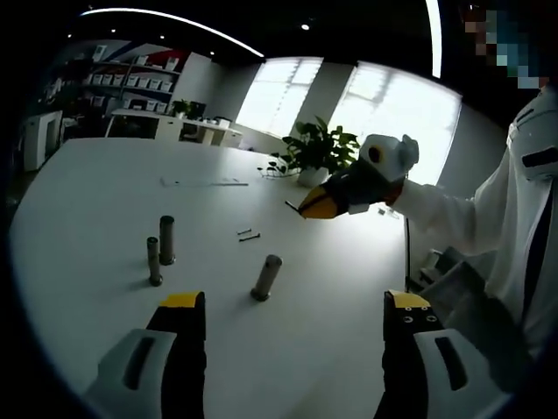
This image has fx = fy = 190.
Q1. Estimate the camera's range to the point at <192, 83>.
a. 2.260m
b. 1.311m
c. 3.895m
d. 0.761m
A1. c

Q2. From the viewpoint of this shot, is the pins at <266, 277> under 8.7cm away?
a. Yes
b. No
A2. b

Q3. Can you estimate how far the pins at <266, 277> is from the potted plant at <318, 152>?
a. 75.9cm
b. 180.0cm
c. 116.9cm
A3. a

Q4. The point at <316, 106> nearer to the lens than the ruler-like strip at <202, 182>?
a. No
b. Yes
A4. a

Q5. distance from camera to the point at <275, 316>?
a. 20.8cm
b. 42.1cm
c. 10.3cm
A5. a

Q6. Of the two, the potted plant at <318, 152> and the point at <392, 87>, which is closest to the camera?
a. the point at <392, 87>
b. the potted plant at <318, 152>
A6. b

